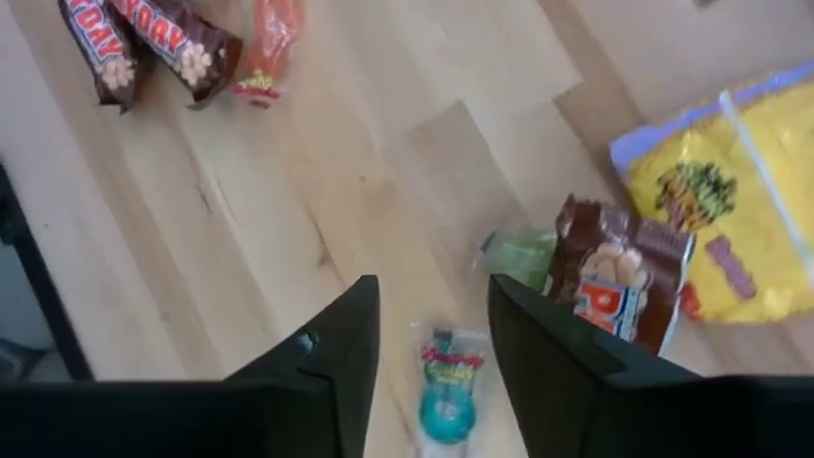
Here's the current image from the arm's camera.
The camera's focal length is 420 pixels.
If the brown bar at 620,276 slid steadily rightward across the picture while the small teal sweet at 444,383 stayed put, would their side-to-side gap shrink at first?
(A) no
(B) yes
A
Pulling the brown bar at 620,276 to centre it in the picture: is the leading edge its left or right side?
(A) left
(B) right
A
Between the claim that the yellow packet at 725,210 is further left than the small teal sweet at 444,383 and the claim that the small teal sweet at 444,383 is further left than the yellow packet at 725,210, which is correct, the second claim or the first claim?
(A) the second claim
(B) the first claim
A
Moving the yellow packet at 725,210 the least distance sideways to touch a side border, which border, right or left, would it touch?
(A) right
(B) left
A
